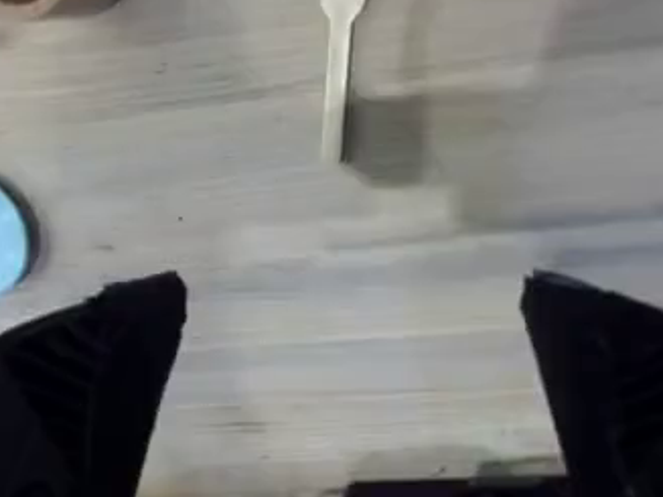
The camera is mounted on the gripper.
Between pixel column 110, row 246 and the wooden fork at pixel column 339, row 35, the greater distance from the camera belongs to pixel column 110, row 246.
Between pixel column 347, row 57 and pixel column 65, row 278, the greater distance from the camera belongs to pixel column 65, row 278.
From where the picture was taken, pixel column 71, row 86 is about 16 inches away.
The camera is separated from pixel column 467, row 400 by 17 inches.
